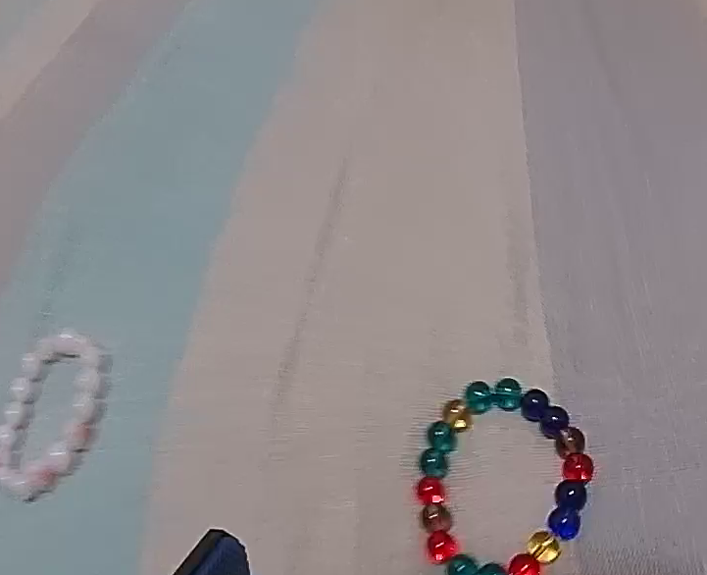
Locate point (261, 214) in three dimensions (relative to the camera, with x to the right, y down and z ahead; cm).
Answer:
(-4.5, -3.6, 29.1)

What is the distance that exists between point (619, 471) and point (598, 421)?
0.019 m

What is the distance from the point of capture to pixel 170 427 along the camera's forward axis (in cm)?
22.5

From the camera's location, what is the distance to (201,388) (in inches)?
9.17

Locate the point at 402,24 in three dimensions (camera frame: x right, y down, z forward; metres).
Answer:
(0.025, -0.182, 0.390)

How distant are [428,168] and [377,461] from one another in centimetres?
14.8

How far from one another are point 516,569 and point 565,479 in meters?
0.034

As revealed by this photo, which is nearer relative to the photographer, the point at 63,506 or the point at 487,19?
the point at 63,506

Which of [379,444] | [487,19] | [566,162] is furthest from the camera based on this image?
[487,19]

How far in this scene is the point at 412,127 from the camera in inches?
12.20

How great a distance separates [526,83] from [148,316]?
0.758 feet

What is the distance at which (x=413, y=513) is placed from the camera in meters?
0.182

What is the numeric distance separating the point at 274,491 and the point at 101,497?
0.246ft

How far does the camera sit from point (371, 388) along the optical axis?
214 mm

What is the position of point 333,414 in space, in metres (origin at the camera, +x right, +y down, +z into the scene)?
(-0.008, 0.044, 0.211)

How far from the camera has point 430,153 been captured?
29.1 centimetres

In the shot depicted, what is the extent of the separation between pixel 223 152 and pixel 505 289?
18.7 cm

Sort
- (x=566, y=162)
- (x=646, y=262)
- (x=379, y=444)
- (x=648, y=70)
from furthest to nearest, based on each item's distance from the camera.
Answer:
(x=648, y=70) → (x=566, y=162) → (x=646, y=262) → (x=379, y=444)

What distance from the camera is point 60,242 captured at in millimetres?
323

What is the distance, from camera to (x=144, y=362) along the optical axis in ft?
0.816

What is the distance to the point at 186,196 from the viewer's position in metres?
0.315

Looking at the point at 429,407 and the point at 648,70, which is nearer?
the point at 429,407

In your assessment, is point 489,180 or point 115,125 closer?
point 489,180
